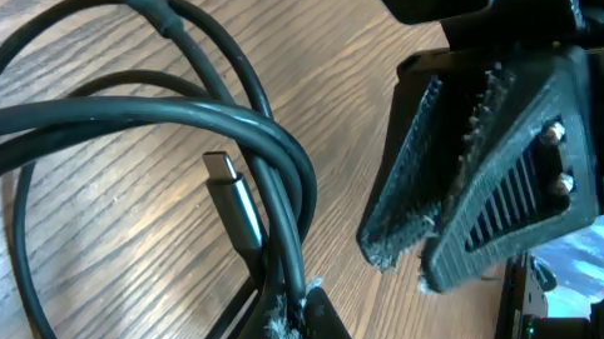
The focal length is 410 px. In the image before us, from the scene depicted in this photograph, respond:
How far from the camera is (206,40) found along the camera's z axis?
26.9 cm

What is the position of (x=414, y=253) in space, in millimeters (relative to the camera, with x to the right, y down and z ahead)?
(106, 79, 387)

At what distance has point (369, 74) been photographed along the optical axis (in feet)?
1.356

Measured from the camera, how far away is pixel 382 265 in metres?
0.148

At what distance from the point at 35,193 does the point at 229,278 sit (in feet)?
0.360

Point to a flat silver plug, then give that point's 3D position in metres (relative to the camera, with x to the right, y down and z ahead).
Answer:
(233, 190), at (-0.017, 0.005, 0.100)

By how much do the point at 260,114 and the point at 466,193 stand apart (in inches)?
2.85

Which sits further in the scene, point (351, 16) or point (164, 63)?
point (351, 16)

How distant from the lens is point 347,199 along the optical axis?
1.101 feet

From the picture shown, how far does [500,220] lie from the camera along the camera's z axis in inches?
5.30

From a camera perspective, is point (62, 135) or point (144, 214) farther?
point (144, 214)

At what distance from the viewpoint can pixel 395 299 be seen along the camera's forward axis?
348 millimetres

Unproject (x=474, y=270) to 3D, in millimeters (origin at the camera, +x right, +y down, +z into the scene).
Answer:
(55, 32, 129)

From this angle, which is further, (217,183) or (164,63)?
(164,63)

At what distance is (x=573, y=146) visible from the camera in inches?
5.29

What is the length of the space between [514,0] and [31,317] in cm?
22.7

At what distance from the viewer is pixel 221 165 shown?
3.89 inches

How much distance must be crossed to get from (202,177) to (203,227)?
29 mm
